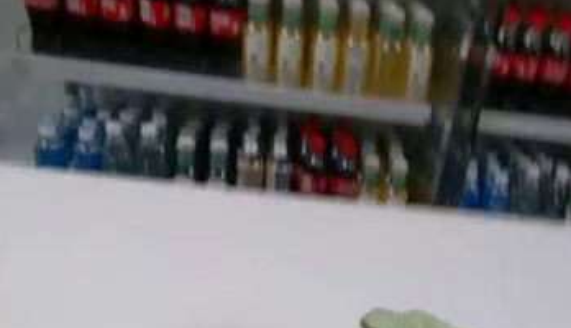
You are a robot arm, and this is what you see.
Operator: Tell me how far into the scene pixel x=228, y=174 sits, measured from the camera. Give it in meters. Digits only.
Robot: 1.347
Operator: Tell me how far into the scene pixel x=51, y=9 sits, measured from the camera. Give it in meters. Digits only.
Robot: 1.238
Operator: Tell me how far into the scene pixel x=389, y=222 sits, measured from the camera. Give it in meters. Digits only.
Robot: 0.534
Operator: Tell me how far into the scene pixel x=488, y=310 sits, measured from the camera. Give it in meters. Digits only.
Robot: 0.407
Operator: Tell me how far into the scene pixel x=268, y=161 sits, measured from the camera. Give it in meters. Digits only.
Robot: 1.320
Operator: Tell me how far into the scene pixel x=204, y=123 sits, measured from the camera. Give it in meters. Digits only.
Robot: 1.458
